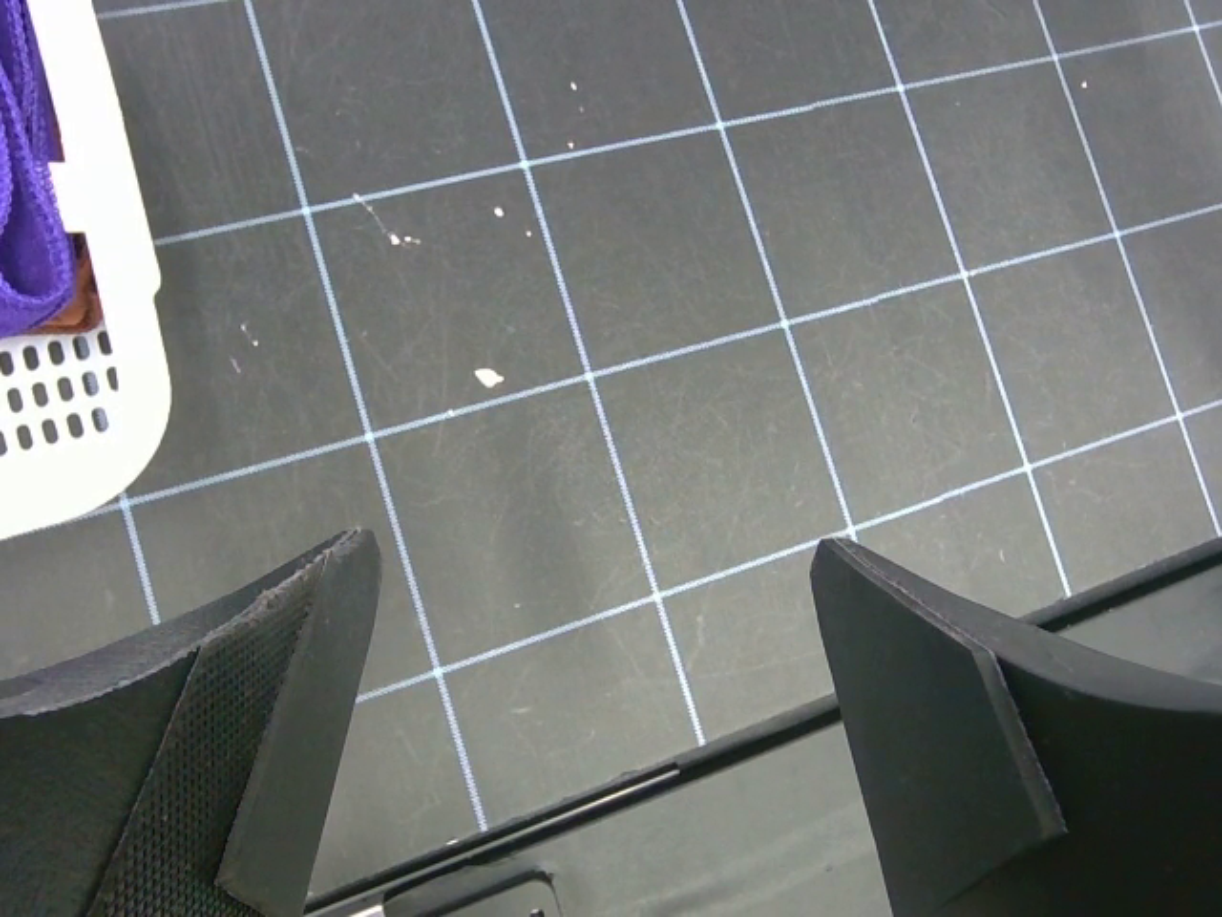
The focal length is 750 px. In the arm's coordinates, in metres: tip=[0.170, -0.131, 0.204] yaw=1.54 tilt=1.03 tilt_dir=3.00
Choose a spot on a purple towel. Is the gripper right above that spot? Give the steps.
Purple towel: at (35, 249)
Spot straight below the gripper: (527, 563)
Error right in the picture: about -0.170 m
Error up in the picture: about 0.103 m
Picture right, in the arm's axes = (cos(yaw), sin(yaw)) = (cos(1.54), sin(1.54)) = (0.031, 1.000)
Picture up, in the arm's axes = (-sin(yaw), cos(yaw)) = (-1.000, 0.031)
Move = error right * picture right + error up * picture up = -0.170 * (0.031, 1.000) + 0.103 * (-1.000, 0.031) = (-0.108, -0.167) m
New position = tip + move = (0.170, -0.131) + (-0.108, -0.167) = (0.062, -0.298) m
Distance to move = sqrt((-0.108)^2 + (-0.167)^2) = 0.199 m
Lined up (within 0.02 m)? 0.199 >= 0.02, so no
